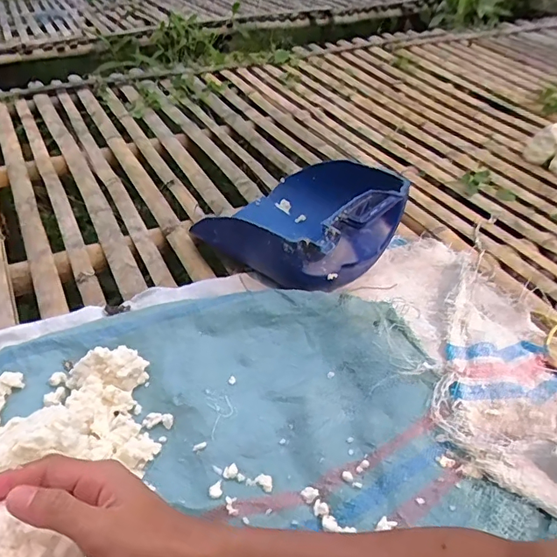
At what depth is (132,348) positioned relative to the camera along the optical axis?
71.3 cm

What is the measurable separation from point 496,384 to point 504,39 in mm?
1500

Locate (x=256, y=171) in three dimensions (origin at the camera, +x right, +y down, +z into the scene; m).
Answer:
(-0.052, -0.252, 1.147)

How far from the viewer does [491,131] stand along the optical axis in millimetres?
1266

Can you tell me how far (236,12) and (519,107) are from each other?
1.311 metres

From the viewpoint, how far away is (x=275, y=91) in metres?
1.499

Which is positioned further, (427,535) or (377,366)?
(377,366)

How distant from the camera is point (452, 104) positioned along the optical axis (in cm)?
141.0

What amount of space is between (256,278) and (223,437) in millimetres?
299

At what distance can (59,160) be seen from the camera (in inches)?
46.56

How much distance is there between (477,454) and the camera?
574 millimetres

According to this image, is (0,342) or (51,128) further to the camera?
(51,128)

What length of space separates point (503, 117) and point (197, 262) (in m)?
0.998

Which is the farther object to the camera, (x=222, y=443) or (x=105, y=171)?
(x=105, y=171)

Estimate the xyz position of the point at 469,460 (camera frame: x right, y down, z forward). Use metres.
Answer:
(0.227, 0.216, 0.580)

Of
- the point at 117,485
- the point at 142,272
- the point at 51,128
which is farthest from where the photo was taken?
the point at 51,128

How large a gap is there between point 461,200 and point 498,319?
363 millimetres

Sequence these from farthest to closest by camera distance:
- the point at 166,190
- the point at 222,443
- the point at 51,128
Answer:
the point at 51,128 → the point at 166,190 → the point at 222,443

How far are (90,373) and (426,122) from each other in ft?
3.562

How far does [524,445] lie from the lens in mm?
562

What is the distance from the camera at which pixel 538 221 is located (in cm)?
99.3

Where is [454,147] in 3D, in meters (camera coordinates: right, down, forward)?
(0.441, -0.329, 1.228)

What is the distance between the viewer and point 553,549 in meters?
0.317
